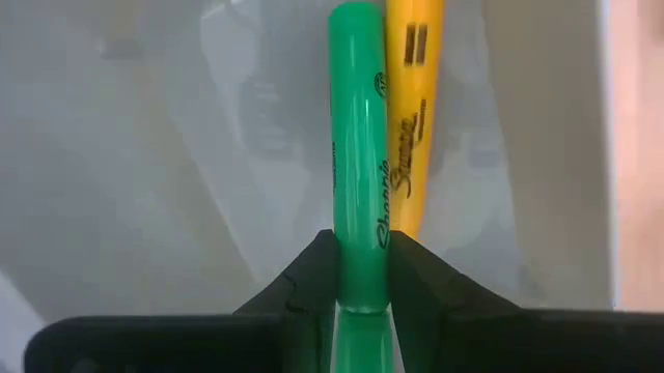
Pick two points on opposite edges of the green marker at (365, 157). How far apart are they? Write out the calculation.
Real size ≈ 1.5 cm
Endpoints: (333, 158), (386, 157)
Size in pixels = √((386 − 333)² + (158 − 157)²) = 53 px
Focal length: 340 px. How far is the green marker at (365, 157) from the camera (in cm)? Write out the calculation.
Distance from the camera = focal length × real size / size in pixels = 340 × 1.5 / 53 = 9.6 cm
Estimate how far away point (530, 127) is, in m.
0.13
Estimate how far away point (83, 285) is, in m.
0.18
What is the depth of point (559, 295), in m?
0.16
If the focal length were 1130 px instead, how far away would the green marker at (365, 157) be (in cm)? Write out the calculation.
Distance from the camera = focal length × real size / size in pixels = 1130 × 1.5 / 53 = 32.0 cm
